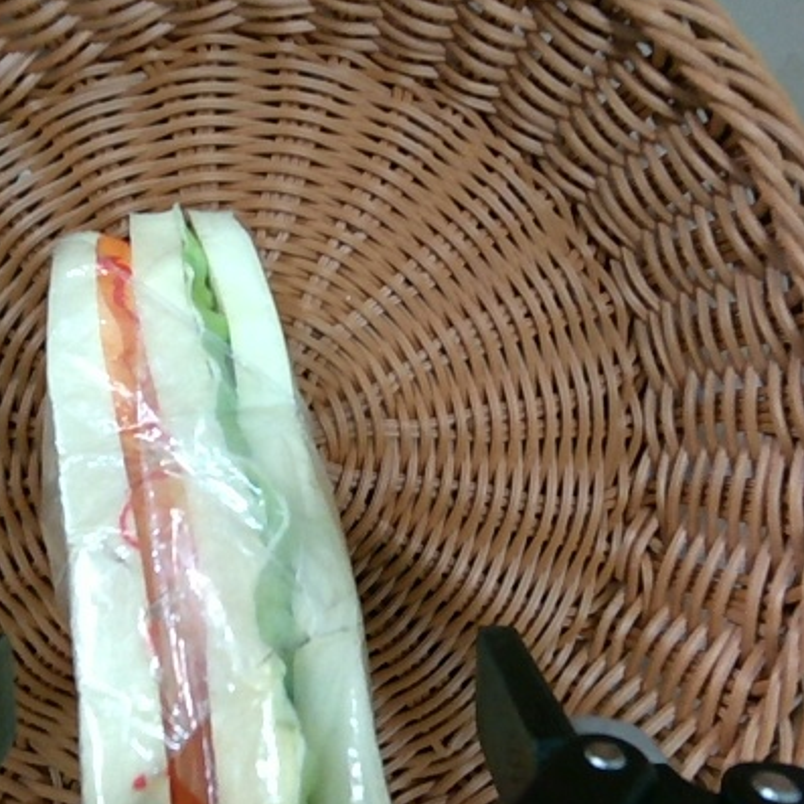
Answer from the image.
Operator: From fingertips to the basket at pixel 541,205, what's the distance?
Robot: About 0.131 m.
